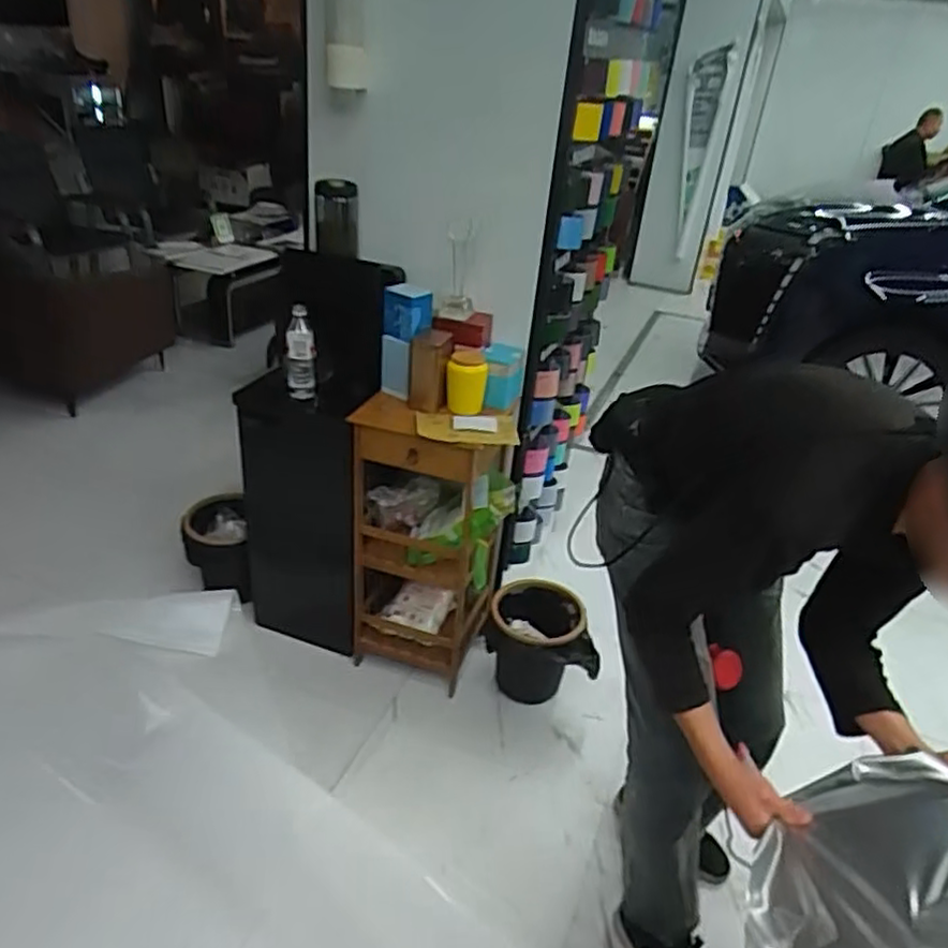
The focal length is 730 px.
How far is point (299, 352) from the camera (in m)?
1.65
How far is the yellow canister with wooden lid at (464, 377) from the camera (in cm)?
168.6
